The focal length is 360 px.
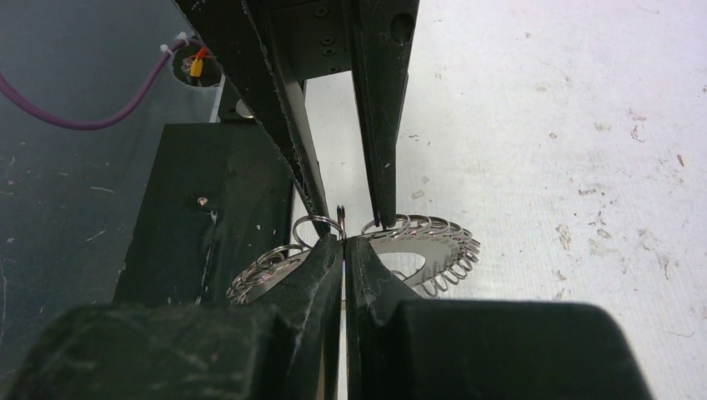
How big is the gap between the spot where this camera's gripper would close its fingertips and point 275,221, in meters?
0.173

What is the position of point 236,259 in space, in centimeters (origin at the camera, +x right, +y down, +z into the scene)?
(-9.4, 5.0, 29.7)

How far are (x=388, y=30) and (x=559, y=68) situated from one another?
347mm

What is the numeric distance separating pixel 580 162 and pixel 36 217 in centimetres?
49.6

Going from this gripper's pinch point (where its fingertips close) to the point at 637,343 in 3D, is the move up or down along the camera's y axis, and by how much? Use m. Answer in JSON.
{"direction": "down", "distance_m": 0.085}

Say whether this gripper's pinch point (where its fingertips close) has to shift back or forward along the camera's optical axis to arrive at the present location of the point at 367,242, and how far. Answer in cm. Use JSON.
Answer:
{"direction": "back", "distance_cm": 1.8}

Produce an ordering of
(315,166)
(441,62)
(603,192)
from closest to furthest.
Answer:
(315,166) → (603,192) → (441,62)

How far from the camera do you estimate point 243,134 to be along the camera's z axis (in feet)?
1.157

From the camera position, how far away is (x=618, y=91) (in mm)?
360

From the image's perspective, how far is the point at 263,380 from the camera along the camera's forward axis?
38 mm

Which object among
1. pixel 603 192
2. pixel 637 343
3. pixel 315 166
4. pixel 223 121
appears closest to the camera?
pixel 315 166

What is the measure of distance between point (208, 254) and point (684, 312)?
36.8 centimetres

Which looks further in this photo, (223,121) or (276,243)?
(223,121)

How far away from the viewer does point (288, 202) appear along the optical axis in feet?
1.047

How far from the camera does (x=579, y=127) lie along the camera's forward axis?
1.123 ft

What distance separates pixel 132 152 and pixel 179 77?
10.1cm

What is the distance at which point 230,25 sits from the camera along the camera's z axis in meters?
0.106

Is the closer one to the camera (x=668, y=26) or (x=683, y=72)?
(x=683, y=72)

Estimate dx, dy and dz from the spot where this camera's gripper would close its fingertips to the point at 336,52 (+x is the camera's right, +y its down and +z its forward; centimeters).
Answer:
(-0.3, -8.2, 0.9)

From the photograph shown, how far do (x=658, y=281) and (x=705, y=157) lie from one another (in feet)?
0.452

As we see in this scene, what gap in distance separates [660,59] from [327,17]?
41.9 centimetres

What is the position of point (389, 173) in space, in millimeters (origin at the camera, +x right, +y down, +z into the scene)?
(15, -10, 139)

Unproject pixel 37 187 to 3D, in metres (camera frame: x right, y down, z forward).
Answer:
(-0.297, -0.012, 0.339)

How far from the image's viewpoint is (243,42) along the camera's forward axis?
0.362ft

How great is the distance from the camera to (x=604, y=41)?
0.392 m

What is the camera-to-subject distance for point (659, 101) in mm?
353

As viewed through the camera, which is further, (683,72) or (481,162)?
(683,72)
